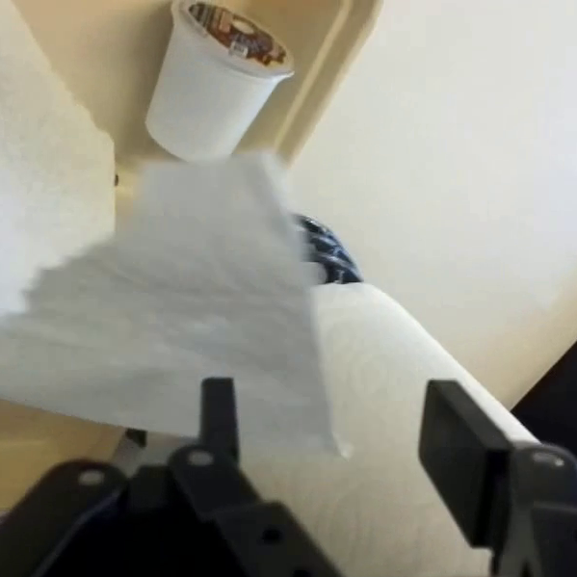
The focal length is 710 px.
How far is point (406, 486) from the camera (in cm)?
27.0
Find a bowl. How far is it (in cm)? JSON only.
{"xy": [332, 58], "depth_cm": 27.0}
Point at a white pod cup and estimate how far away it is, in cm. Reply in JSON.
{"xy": [210, 100], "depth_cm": 26.1}
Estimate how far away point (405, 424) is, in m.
0.29
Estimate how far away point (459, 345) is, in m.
0.56
